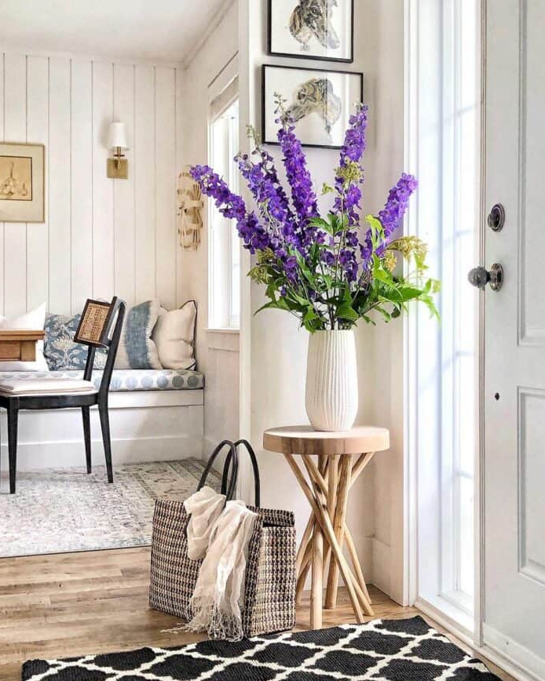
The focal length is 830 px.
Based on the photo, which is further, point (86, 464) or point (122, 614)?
point (86, 464)

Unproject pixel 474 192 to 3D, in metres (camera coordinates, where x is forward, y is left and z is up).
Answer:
(2.39, -0.58, 0.43)

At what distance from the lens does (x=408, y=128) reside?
8.52 ft

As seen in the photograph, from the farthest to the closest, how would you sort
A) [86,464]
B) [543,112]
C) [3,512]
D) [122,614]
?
[86,464], [3,512], [122,614], [543,112]

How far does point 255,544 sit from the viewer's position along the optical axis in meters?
2.31

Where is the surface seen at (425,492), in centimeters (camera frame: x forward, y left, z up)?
(261, -48, -47)

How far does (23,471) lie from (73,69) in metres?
2.83

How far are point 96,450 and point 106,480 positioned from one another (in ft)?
1.83

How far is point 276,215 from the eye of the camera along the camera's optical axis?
7.90ft

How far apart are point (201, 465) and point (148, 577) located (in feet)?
7.19

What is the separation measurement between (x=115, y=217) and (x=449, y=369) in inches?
153

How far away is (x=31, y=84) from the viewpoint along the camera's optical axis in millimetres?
5773

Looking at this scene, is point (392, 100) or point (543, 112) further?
point (392, 100)

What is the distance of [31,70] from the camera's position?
5.77 metres

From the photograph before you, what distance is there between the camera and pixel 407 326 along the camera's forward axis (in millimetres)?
2604

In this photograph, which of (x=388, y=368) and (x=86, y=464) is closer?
(x=388, y=368)

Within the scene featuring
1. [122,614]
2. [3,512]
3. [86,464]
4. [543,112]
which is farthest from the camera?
[86,464]

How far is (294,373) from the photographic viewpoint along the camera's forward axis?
2787 millimetres

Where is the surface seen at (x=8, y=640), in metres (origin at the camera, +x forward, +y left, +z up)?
(2.31, 0.73, -0.83)

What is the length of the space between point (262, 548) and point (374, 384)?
0.78 m

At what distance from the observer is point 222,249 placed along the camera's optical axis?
5.26m

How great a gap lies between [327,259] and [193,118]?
3593 mm

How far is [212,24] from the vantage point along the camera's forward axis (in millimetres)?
5167
